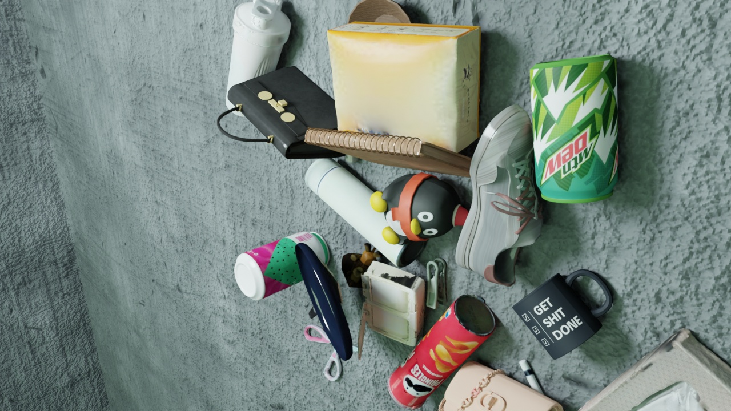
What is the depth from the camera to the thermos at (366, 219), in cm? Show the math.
Edge pixels: (311, 163), (417, 258)
Real span across the line of sight ≈ 23.0 cm
Apparent span = sqrt((417 - 311)^2 + (258 - 163)^2) = 142 px
Focal length ≈ 520 px
Distance = focal length * real span / apparent span = 520 * 23.0 / 142 = 84.2 cm
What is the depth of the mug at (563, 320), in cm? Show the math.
Edge pixels: (534, 335), (606, 281)
Real span across the line of sight ≈ 10.8 cm
Apparent span = sqrt((606 - 534)^2 + (335 - 281)^2) = 90 px
Distance = focal length * real span / apparent span = 520 * 10.8 / 90 = 62.4 cm
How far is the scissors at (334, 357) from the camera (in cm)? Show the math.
Edge pixels: (310, 324), (338, 379)
Real span across the line of sight ≈ 12.7 cm
Apparent span = sqrt((338 - 310)^2 + (379 - 324)^2) = 62 px
Distance = focal length * real span / apparent span = 520 * 12.7 / 62 = 106.5 cm
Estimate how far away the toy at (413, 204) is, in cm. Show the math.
Edge pixels: (383, 239), (466, 208)
Real span across the line of sight ≈ 12.2 cm
Apparent span = sqrt((466 - 383)^2 + (239 - 208)^2) = 89 px
Distance = focal length * real span / apparent span = 520 * 12.2 / 89 = 71.3 cm
